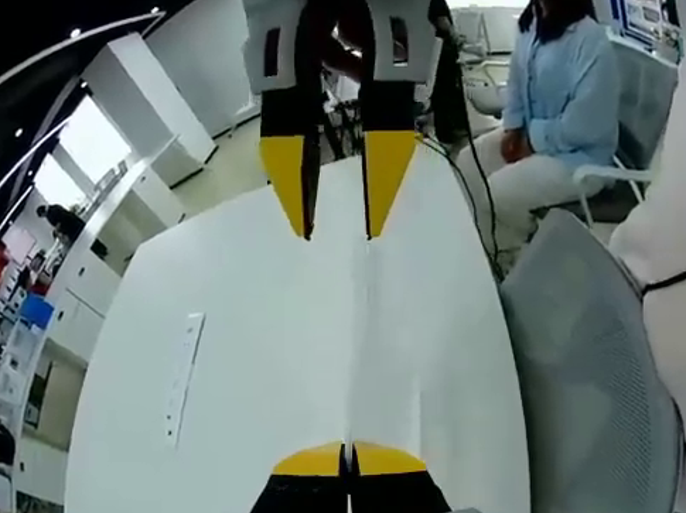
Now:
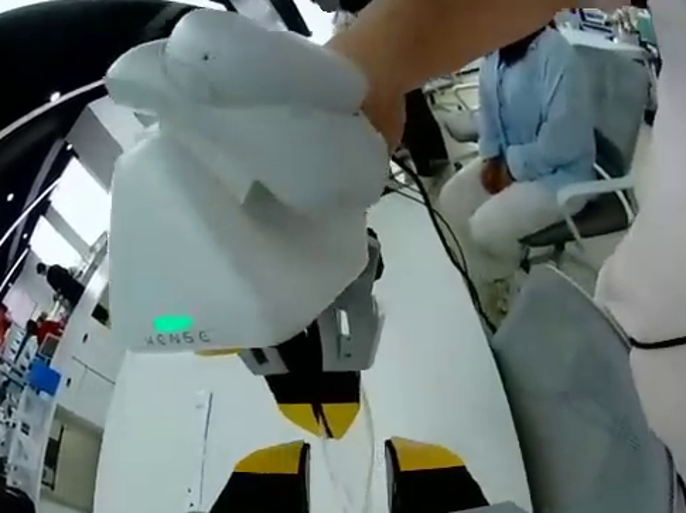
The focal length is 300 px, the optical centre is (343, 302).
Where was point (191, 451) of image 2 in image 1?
[175, 377]
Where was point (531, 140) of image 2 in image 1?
[555, 116]
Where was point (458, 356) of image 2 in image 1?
[465, 297]
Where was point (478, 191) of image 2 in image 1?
[496, 158]
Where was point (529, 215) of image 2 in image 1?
[544, 187]
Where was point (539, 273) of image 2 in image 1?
[557, 215]
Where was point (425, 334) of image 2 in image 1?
[432, 271]
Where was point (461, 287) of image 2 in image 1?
[473, 233]
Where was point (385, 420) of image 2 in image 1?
[383, 352]
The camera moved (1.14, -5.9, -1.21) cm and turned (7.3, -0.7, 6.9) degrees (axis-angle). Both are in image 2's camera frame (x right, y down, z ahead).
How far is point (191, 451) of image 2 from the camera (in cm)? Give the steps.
In image 1: (175, 377)
Lens distortion: too large to triangulate
Depth by eye ≈ 53.9 cm
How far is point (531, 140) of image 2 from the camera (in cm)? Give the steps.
In image 1: (555, 116)
Lens distortion: too large to triangulate
Depth by eye ≈ 67.2 cm
